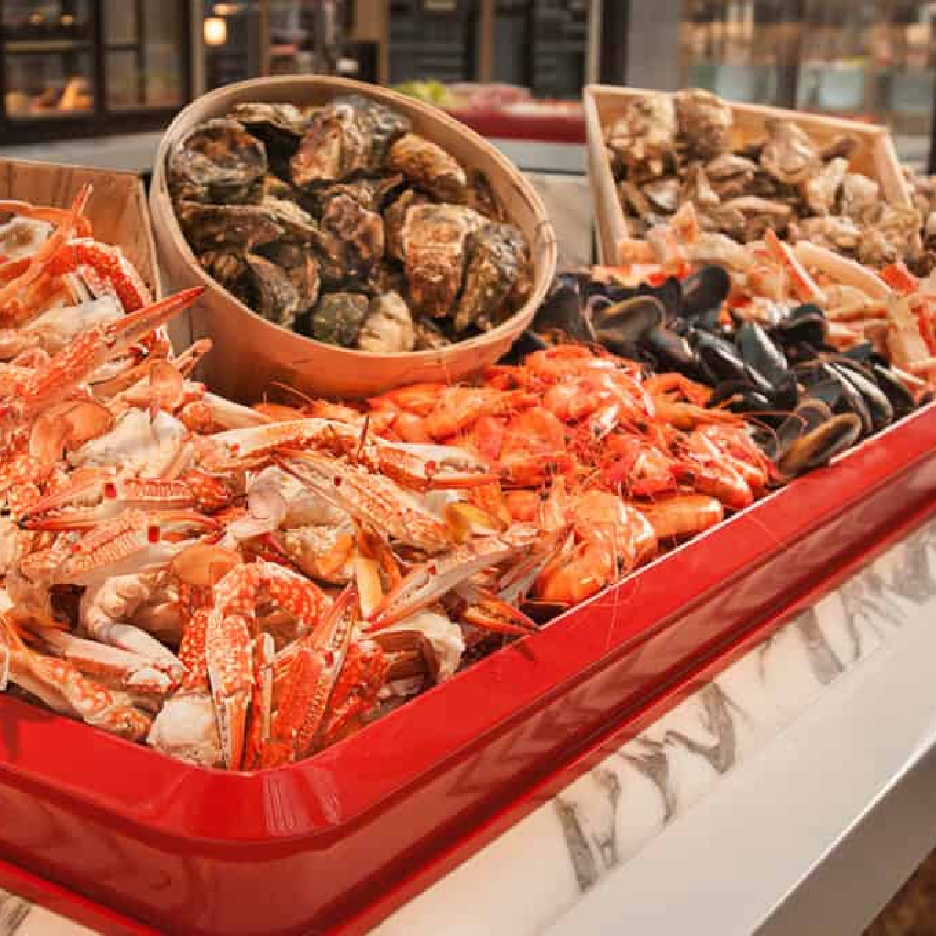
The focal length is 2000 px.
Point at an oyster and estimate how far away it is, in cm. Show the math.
Pixel: (346, 139)
Edge pixels: (291, 174), (397, 112)
Span in pixels = √((397 − 291)² + (174 − 112)²) = 123 px
Physical span ≈ 9.3 cm
Distance = focal length × physical span / span in pixels = 2000 × 9.3 / 123 = 151.2 cm
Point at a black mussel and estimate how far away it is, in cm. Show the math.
Pixel: (814, 437)
Edge pixels: (775, 461), (852, 413)
Span in pixels = √((852 − 775)² + (461 − 413)²) = 91 px
Physical span ≈ 6.5 cm
Distance = focal length × physical span / span in pixels = 2000 × 6.5 / 91 = 142.9 cm
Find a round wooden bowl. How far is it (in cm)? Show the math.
Pixel: (303, 357)
Edge pixels: (168, 286), (551, 236)
Span in pixels = √((551 − 168)² + (286 − 236)²) = 386 px
Physical span ≈ 27.8 cm
Distance = focal length × physical span / span in pixels = 2000 × 27.8 / 386 = 144.0 cm
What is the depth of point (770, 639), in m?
1.339
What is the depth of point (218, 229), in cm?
143.0
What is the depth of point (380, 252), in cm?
150.5
